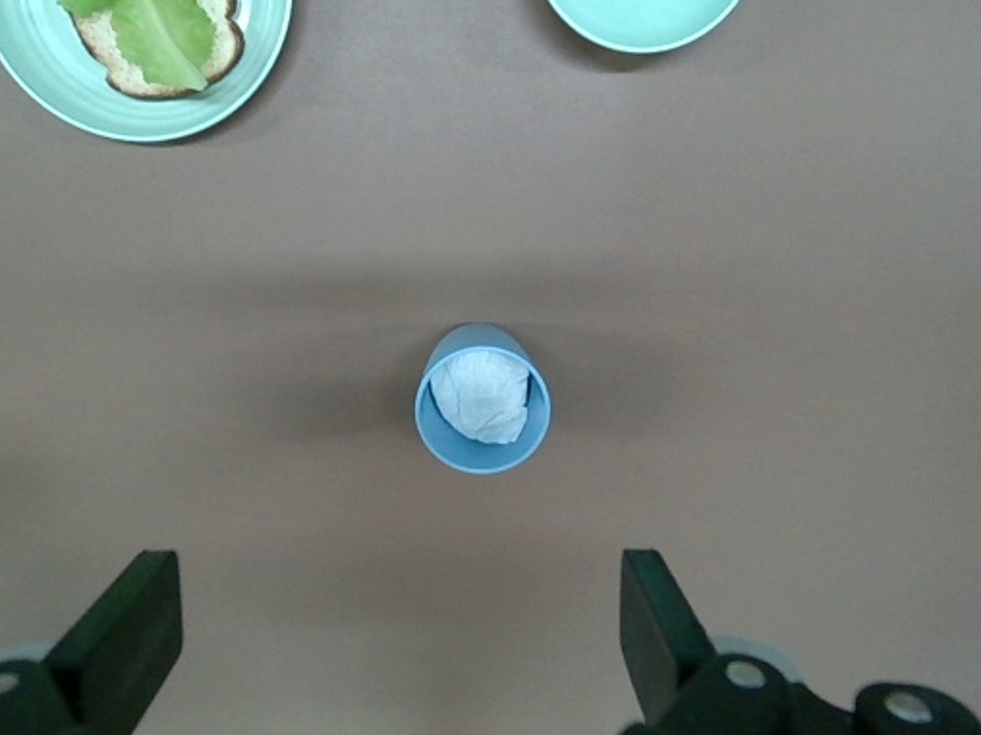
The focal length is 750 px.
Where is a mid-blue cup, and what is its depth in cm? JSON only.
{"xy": [476, 458], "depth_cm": 46.2}
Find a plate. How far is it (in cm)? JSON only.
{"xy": [29, 29], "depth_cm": 47.8}
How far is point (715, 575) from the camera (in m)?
0.57
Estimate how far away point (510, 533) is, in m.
0.56
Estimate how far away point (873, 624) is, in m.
0.58
